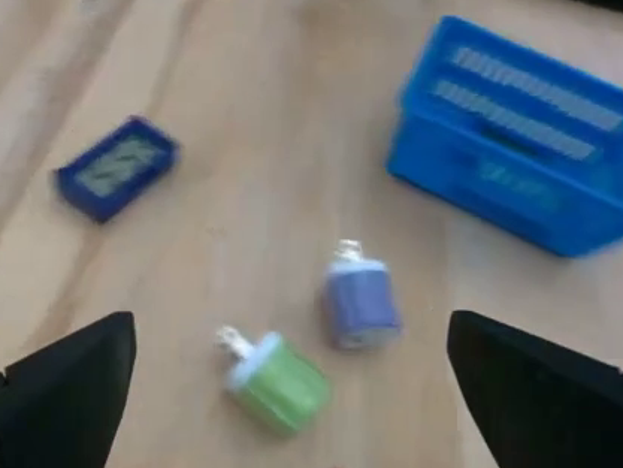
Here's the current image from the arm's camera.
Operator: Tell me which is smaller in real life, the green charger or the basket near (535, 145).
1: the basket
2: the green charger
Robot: 2
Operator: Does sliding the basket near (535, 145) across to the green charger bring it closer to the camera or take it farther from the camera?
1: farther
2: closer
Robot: 2
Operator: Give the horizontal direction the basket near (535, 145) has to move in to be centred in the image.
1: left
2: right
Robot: 1
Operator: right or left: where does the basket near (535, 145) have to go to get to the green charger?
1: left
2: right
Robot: 1
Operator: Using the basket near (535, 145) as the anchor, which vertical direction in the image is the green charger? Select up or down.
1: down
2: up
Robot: 1
